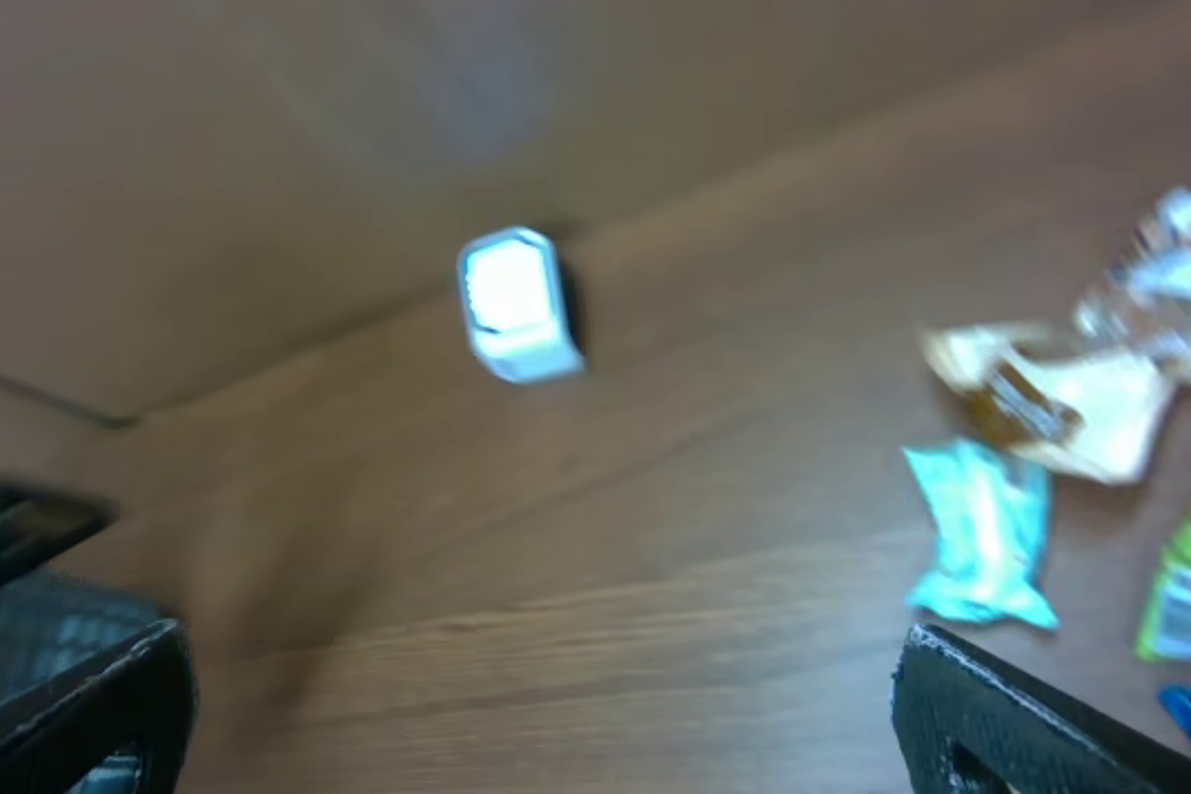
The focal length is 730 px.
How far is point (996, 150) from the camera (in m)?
0.587
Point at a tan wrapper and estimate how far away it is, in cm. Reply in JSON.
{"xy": [1069, 410], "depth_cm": 43.2}
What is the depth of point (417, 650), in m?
0.675
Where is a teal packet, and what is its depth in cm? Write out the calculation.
Pixel: (985, 488)
Edges: (978, 443), (984, 620)
Span in the image = √((984 − 978)² + (620 − 443)²) = 177 px
Physical span ≈ 11.6 cm
Depth = focal length × physical span / span in the image = 730 × 11.6 / 177 = 47.8 cm
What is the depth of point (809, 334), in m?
0.605
